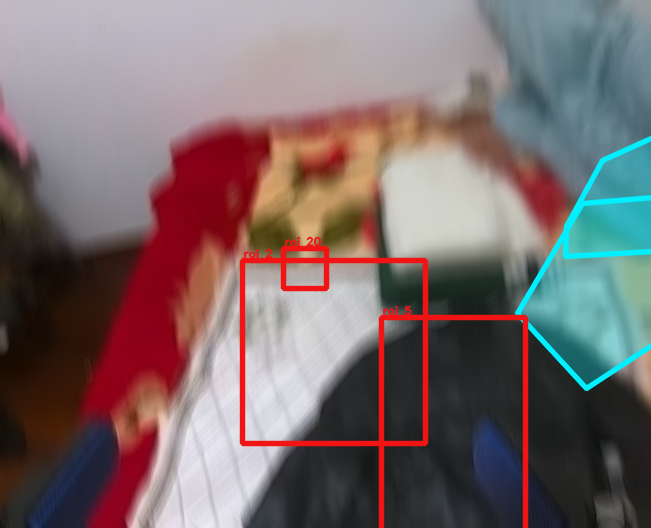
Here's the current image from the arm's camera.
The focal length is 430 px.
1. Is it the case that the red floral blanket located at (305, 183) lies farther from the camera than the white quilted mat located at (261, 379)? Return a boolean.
True
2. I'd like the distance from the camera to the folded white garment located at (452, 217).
695 millimetres
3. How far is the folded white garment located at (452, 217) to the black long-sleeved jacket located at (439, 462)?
387 millimetres
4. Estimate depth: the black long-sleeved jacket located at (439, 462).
544 millimetres
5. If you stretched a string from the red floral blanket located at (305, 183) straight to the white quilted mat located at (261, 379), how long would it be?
564 millimetres
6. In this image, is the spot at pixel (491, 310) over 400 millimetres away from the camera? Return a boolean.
True
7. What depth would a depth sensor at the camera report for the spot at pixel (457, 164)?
767 millimetres
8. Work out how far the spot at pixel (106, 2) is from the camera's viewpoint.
1039 millimetres
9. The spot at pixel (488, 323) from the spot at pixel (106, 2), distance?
1366 millimetres
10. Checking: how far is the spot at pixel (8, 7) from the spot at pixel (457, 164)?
1504 millimetres
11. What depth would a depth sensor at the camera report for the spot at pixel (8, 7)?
978 millimetres
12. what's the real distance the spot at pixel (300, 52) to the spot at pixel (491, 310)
941 millimetres
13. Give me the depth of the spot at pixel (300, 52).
1194 millimetres
